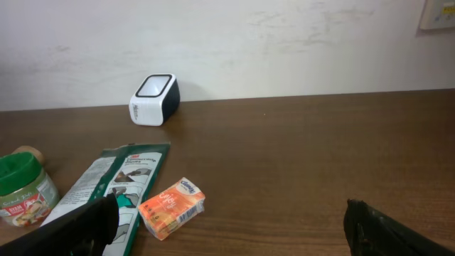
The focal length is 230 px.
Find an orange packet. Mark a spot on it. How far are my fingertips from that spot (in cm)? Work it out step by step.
Where the fingertips would meet: at (224, 211), depth ≈ 9.5 cm
Orange packet: at (169, 209), depth ≈ 28.3 cm
Ahead = object depth - fingertip depth = 28.3 - 9.5 = 18.8 cm
Right of the fingertips ≈ -6.9 cm
Down from the fingertips ≈ 6.7 cm
Straight-line distance = sqrt(ahead^2 + right^2 + down^2) = sqrt(18.8^2 + (-6.9)^2 + 6.7^2) = 21.1 cm
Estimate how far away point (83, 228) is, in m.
0.077
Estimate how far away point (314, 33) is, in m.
0.528
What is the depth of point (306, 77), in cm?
58.2
